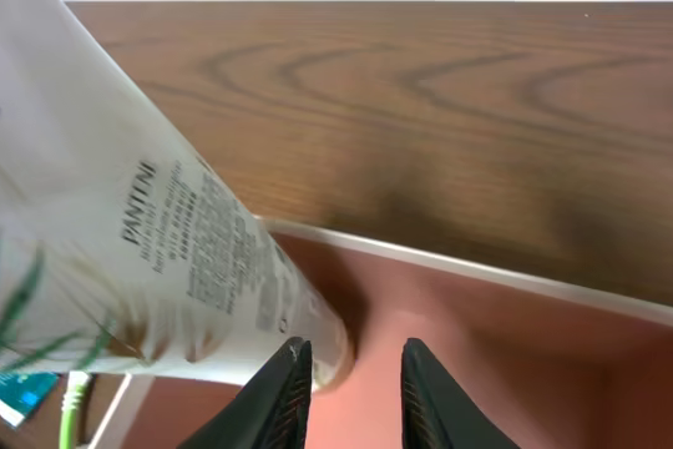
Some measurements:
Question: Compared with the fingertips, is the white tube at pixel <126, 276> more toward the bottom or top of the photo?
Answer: top

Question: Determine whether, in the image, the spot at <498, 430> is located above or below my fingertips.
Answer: below

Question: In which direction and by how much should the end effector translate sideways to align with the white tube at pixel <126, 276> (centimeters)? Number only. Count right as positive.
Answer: -4.6

